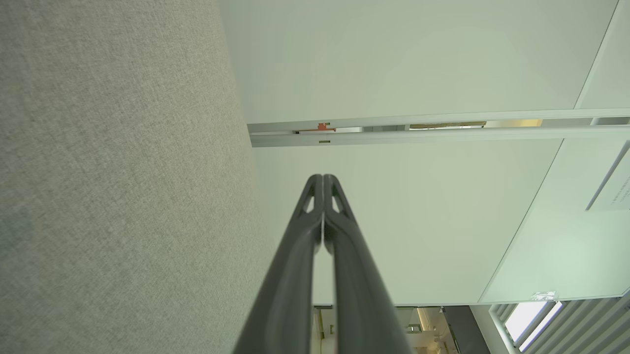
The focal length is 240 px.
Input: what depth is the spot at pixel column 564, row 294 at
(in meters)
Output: 1.065
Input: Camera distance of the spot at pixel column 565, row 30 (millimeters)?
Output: 559
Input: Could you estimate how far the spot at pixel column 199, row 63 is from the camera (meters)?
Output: 0.261
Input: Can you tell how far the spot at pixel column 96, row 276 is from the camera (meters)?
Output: 0.143
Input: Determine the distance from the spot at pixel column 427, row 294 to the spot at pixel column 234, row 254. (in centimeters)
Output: 113.5
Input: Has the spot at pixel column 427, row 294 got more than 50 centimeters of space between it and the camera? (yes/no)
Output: Yes.
